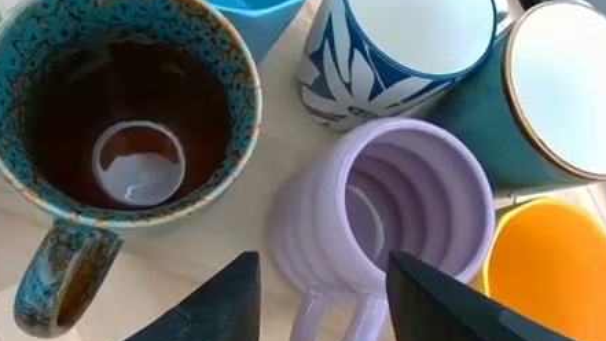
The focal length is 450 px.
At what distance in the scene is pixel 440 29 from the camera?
23.1 cm

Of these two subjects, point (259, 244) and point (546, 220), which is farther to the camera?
point (259, 244)

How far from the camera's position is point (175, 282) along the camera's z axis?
0.973 feet

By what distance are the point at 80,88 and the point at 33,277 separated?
0.10 metres

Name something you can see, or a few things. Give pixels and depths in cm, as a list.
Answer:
- ribbed lavender ceramic mug [386,217]: 29.0 cm

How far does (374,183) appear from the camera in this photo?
0.28 m

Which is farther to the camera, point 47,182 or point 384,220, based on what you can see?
point 384,220

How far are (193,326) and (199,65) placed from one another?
161mm

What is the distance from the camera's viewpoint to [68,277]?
160 millimetres

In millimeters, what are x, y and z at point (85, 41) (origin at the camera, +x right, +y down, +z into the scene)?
(-94, -56, 191)

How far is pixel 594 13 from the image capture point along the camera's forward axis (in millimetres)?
251

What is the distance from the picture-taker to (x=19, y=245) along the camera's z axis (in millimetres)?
279

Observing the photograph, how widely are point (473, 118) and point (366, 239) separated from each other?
105 millimetres

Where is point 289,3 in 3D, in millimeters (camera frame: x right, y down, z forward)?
(-7, -82, 222)

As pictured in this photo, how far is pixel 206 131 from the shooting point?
230 mm

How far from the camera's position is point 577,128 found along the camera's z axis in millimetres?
225

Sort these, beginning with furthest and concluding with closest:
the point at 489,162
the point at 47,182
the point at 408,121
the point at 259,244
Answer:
1. the point at 259,244
2. the point at 489,162
3. the point at 408,121
4. the point at 47,182

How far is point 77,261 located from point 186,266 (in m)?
0.12
